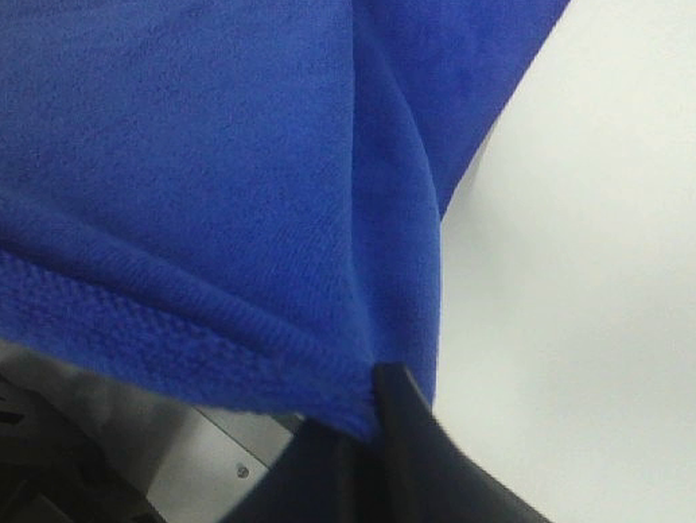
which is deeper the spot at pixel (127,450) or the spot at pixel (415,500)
The spot at pixel (127,450).
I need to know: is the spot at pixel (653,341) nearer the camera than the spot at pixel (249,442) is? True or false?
True.
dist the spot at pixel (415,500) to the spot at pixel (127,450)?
21.8 inches.
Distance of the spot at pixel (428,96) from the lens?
13.2 inches.
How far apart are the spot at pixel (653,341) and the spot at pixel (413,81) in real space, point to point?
6.8 inches.
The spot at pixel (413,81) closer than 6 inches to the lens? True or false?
False.
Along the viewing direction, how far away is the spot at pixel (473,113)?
13.2 inches.
